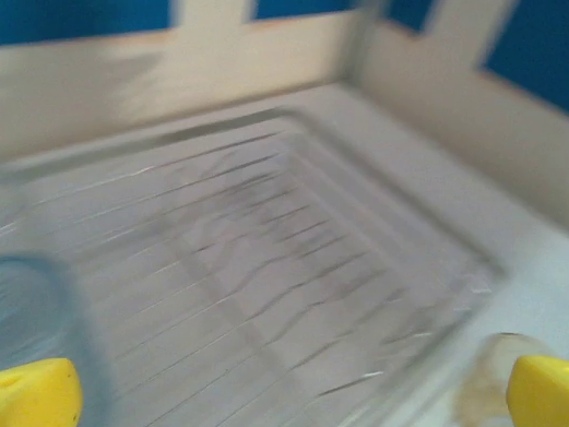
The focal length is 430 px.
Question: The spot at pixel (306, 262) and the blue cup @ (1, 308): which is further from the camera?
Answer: spot at pixel (306, 262)

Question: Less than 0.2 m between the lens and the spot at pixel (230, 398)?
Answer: nope

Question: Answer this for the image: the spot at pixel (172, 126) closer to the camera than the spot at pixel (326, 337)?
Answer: nope

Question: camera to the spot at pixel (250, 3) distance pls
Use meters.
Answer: 0.635

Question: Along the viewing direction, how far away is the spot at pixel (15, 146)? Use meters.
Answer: 0.520

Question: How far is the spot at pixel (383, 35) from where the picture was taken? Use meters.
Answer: 0.809

